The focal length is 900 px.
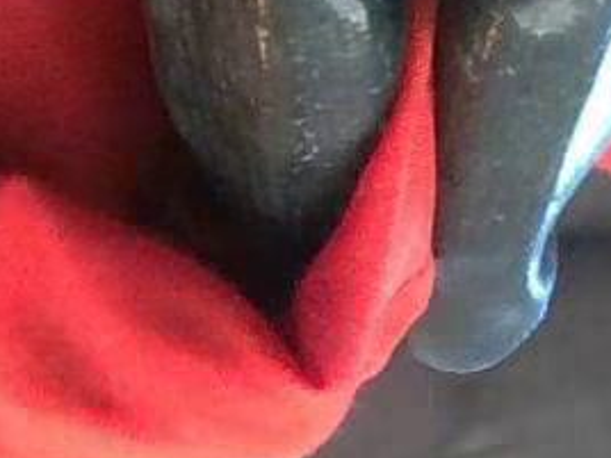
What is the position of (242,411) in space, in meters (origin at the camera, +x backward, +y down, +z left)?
(-0.067, 0.014, 0.005)

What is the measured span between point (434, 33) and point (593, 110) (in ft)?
0.04

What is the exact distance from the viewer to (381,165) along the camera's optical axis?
0.06 m

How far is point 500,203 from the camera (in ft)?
0.22

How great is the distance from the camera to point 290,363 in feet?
0.22

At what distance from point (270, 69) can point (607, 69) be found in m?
0.02

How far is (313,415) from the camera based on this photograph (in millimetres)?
69

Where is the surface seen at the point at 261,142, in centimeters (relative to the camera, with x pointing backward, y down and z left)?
(-6.1, -0.6, 0.3)

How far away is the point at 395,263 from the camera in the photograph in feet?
0.21

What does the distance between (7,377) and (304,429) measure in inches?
0.93

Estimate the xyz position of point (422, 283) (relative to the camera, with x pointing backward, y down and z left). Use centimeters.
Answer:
(-7.3, 0.5, -0.9)

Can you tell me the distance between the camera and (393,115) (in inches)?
2.43

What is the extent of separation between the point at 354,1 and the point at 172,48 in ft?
0.04

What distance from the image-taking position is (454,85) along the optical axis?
0.06 m

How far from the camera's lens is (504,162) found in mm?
63

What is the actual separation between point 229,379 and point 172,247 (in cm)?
1.1

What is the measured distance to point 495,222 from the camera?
67 millimetres
